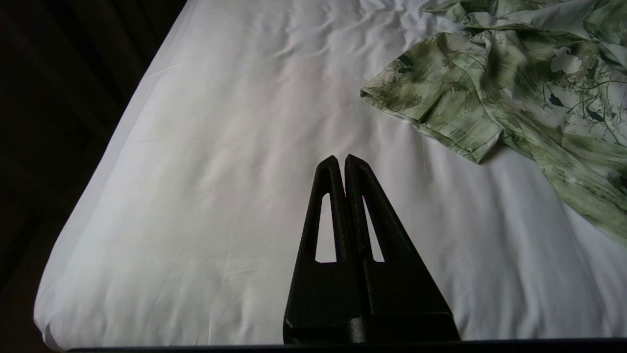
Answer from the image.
### Looking at this photo, what's the depth of the point at (297, 175)?
1. 8.4 inches 2. 13.8 inches
2. 13.8 inches

### Of the point at (46, 204) and the point at (534, 213), which is a longer way from the camera?
1. the point at (534, 213) 2. the point at (46, 204)
2. the point at (46, 204)

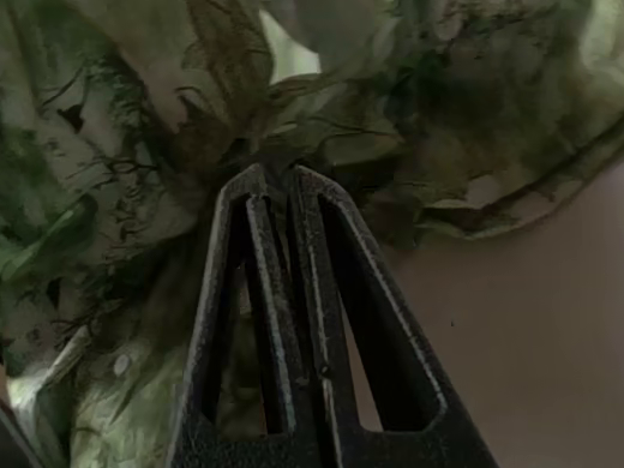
### Looking at this photo, what's the depth of the point at (429, 58)?
1. 16.1 inches 2. 9.7 inches
1. 16.1 inches

### Of the point at (88, 397) and the point at (125, 118), which is a longer way from the camera?
1. the point at (88, 397) 2. the point at (125, 118)
1. the point at (88, 397)

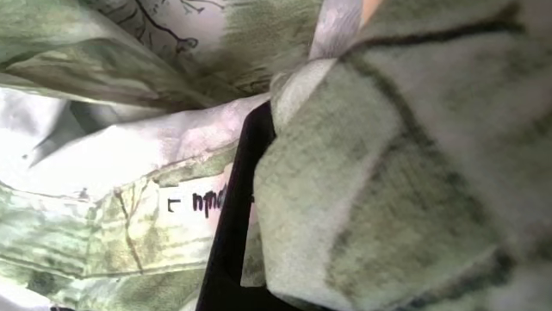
### Looking at this photo, what's the depth of the point at (287, 23)?
1. 11.4 inches 2. 6.0 inches 3. 21.6 inches
1. 11.4 inches

### Of the point at (24, 308) and the point at (247, 12), which is a longer way from the camera?
1. the point at (247, 12) 2. the point at (24, 308)
1. the point at (247, 12)

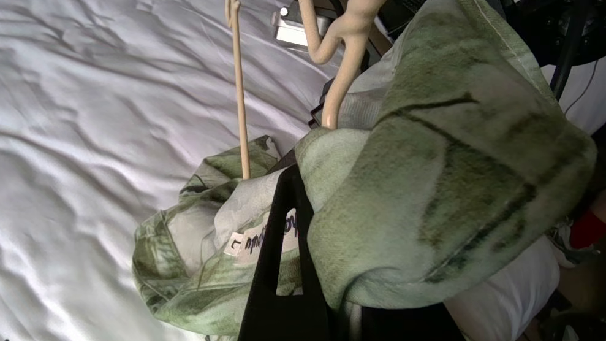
### Looking at this photo, what's the depth of the point at (475, 306)?
1. 4.3 inches 2. 18.6 inches 3. 2.1 inches 4. 9.0 inches
2. 18.6 inches

